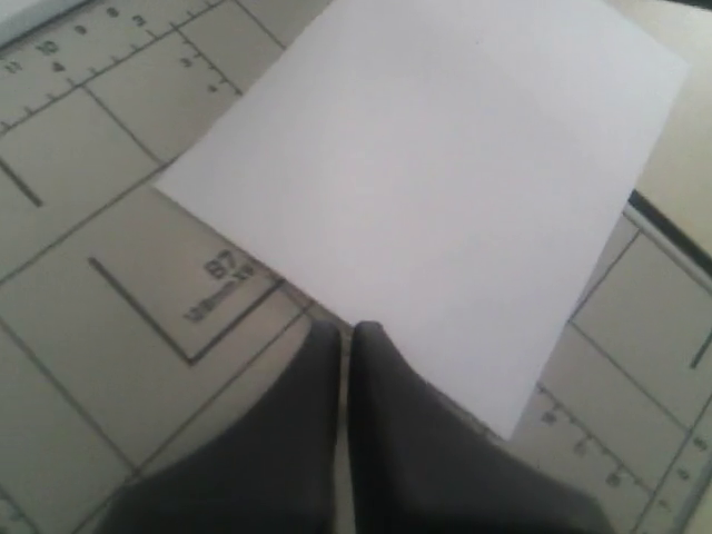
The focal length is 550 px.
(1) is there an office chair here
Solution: Nope.
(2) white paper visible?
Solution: Yep.
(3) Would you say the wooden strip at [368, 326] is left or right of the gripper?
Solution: Wooden strip not visible.
